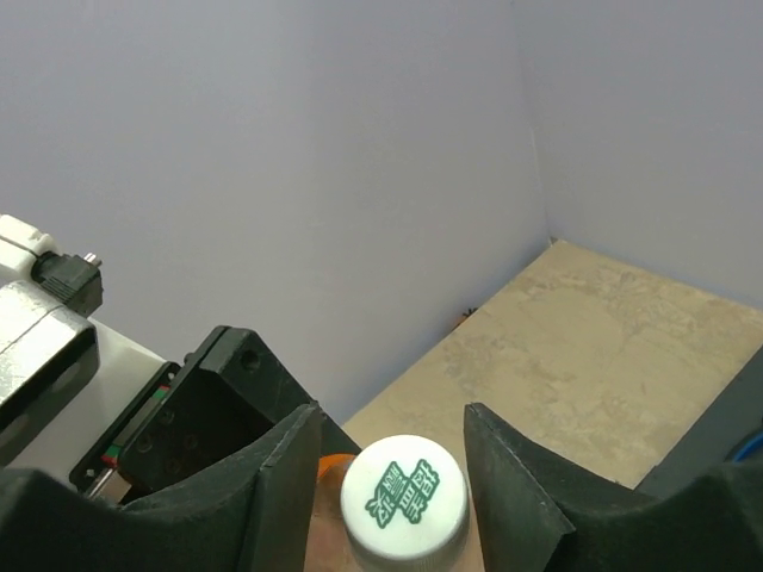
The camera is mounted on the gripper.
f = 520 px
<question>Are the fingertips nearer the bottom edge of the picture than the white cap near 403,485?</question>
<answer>No.</answer>
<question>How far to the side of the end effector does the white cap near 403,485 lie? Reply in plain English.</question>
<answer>Compared with the fingertips, the white cap near 403,485 sits off to the side by 3 millimeters to the right.</answer>
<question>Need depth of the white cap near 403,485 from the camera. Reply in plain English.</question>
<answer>From the lens, the white cap near 403,485 is about 119 millimeters away.</answer>
